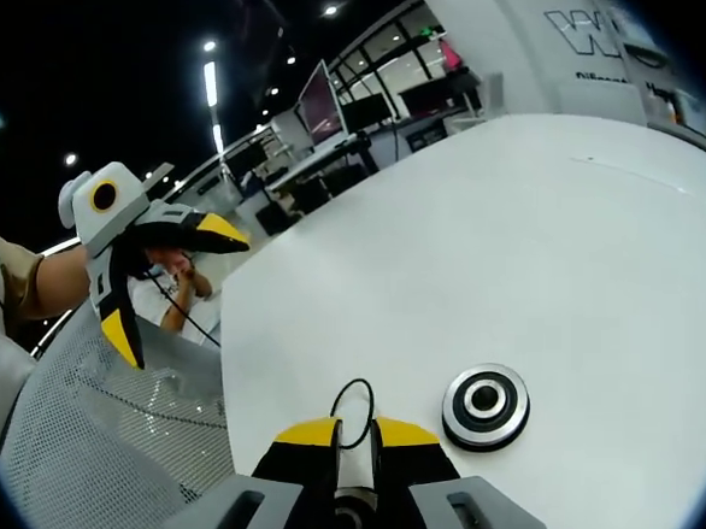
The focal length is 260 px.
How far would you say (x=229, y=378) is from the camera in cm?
22.0

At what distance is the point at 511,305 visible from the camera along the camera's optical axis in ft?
0.49

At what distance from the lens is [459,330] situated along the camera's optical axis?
0.15 meters

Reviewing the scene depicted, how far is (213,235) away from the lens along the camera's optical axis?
17.0 cm

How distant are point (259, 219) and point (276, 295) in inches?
136.75

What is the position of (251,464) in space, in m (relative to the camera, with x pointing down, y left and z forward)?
(0.139, 0.074, 0.129)

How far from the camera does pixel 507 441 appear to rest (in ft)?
0.25

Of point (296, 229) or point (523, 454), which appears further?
point (296, 229)

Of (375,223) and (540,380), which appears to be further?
(375,223)

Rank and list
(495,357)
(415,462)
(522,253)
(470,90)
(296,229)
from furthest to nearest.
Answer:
(470,90), (296,229), (522,253), (495,357), (415,462)

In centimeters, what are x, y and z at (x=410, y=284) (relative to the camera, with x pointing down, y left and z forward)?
(1.7, -4.9, 21.5)

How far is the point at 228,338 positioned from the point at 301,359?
5.83 inches

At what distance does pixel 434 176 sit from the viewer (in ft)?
1.39

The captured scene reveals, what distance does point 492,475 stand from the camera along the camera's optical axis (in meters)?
0.07

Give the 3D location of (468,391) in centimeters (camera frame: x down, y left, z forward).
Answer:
(5.7, -5.4, 9.9)

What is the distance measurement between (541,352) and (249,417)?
0.21 meters

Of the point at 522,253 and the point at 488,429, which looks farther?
the point at 522,253

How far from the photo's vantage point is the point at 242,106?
3365mm

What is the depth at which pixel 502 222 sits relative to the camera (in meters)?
0.23

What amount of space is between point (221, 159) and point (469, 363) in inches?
200.21

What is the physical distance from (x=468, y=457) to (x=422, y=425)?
3.2 cm

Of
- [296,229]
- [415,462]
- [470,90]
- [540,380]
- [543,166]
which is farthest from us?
[470,90]

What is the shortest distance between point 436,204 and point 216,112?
13.141 ft
